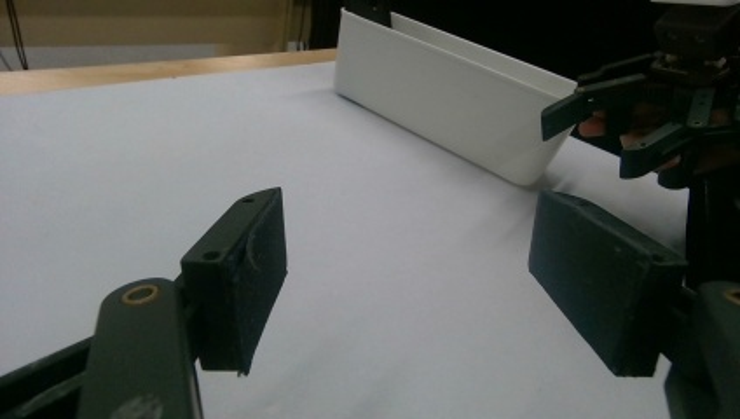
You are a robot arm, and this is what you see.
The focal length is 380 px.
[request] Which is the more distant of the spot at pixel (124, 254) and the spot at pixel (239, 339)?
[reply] the spot at pixel (124, 254)
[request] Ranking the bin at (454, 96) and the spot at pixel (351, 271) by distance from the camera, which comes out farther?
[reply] the bin at (454, 96)
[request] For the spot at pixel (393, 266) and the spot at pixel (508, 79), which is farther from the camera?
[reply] the spot at pixel (508, 79)
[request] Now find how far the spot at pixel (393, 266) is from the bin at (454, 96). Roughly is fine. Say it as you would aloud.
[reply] twenty-one centimetres
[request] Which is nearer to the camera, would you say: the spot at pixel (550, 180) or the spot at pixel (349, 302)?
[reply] the spot at pixel (349, 302)
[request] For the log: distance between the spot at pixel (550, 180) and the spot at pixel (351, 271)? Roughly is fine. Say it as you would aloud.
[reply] twenty-eight centimetres
